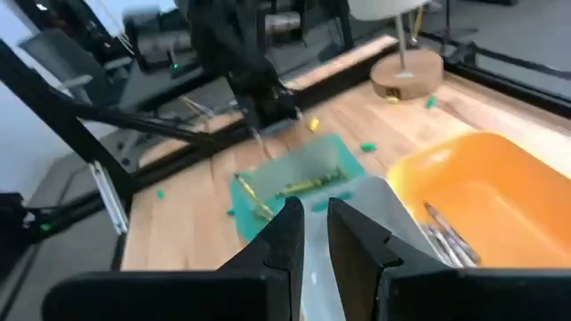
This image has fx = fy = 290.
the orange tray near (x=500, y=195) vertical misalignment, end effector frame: Down by 10.9 cm.
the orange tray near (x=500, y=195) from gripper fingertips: 35.0 cm.
